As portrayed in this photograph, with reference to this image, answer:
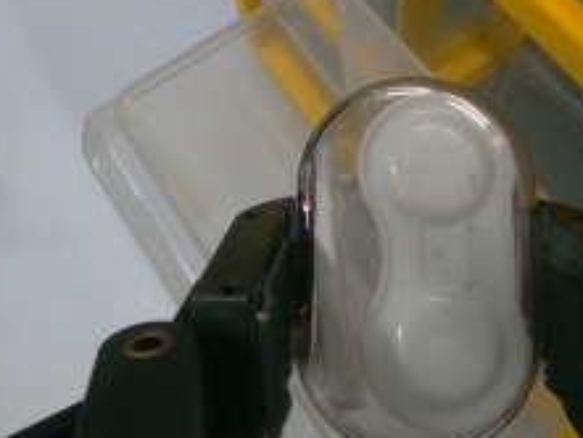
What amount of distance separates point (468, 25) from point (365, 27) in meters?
0.079

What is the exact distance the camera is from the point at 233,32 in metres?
0.151

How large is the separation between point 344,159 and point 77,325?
0.939ft

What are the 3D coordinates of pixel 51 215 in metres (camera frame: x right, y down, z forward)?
(-0.142, -0.002, 0.360)

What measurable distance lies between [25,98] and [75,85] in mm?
33

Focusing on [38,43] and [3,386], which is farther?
[38,43]

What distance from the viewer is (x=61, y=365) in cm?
32.5

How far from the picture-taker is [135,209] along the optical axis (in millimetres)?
143

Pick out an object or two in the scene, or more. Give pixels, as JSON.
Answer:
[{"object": "pulled-out transparent drawer", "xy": [196, 122]}, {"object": "clear oval plastic case", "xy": [418, 270]}]

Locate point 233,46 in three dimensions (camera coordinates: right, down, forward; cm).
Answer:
(-1.5, -4.5, 15.3)

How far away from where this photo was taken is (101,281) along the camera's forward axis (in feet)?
1.116

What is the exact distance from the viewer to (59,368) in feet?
1.065

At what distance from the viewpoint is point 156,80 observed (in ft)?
0.489

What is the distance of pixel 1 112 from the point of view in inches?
15.38

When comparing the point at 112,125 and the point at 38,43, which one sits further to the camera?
the point at 38,43

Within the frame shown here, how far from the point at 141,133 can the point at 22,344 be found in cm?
22.9

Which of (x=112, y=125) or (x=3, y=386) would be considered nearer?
(x=112, y=125)

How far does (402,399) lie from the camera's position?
7.5 cm
